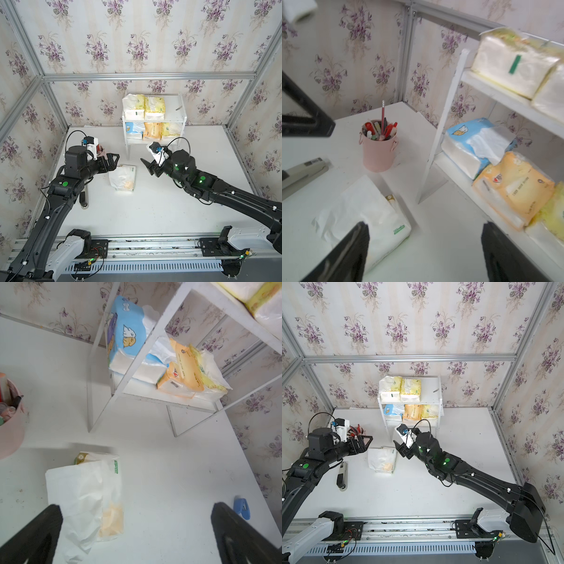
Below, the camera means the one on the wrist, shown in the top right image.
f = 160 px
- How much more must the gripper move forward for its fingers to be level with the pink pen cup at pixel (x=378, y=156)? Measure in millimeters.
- 314 millimeters more.
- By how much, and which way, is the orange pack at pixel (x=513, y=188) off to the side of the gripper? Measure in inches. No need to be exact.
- Best guess: 6 inches to the right.
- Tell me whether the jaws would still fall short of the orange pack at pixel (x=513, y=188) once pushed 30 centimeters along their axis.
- No
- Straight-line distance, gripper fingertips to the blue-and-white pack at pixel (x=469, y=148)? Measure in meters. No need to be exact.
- Around 0.23 meters, I'd say.
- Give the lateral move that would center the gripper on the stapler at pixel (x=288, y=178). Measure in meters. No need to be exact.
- Estimate: 0.31 meters to the left.
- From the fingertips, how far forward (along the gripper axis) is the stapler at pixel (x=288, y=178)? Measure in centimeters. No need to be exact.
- About 22 centimeters.
